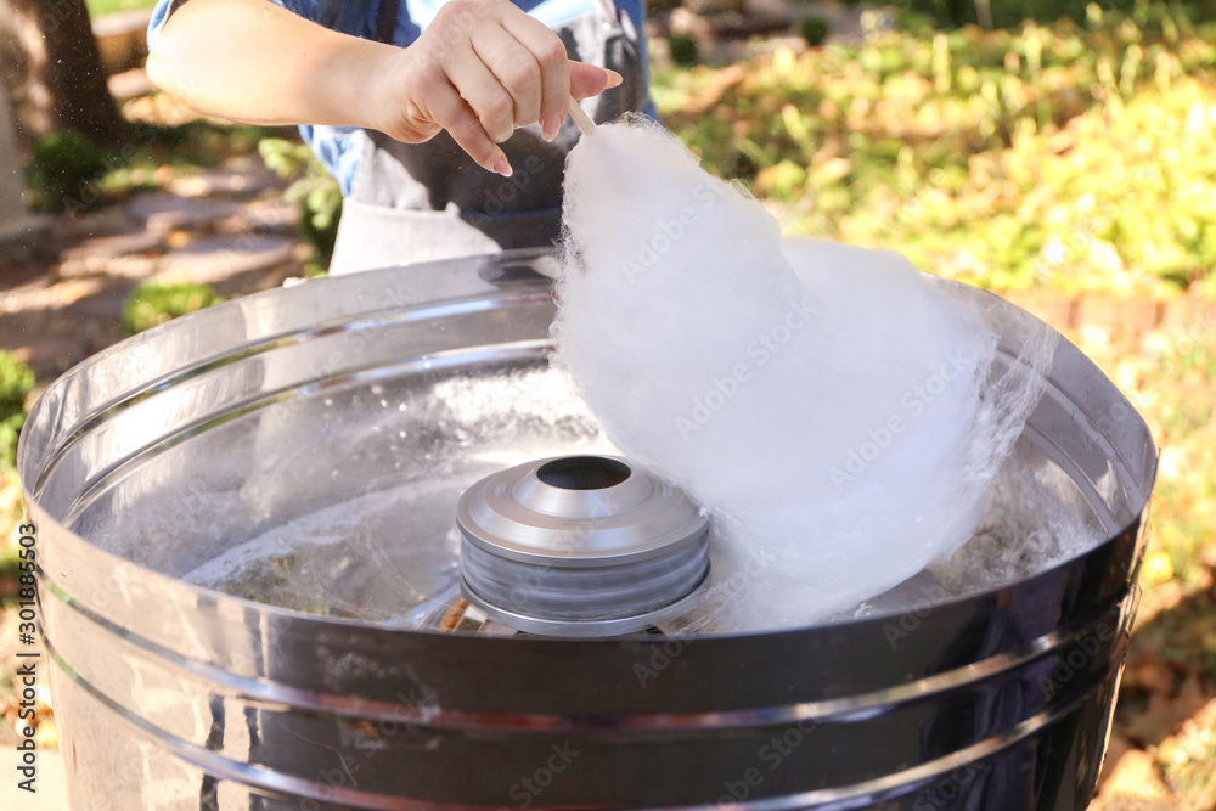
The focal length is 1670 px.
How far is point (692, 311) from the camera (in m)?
0.904
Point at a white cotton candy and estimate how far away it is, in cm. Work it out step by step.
Position in the image: (781, 379)
Endpoints: (569, 186), (960, 544)
Span in the image = √((960 − 569)² + (544 − 186)²) = 530 px
Real span ≈ 29.1 cm
Distance = focal length × real span ÷ span in the image = 1670 × 29.1 ÷ 530 = 91.7 cm
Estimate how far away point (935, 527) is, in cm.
91.9
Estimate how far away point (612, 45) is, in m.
1.263
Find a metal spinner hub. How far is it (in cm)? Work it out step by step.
Position in the image: (580, 548)
Endpoints: (461, 539), (707, 556)
Span in the image = √((707 − 461)² + (556 − 539)²) = 247 px
Real span ≈ 13.5 cm
Distance = focal length × real span ÷ span in the image = 1670 × 13.5 ÷ 247 = 91.3 cm
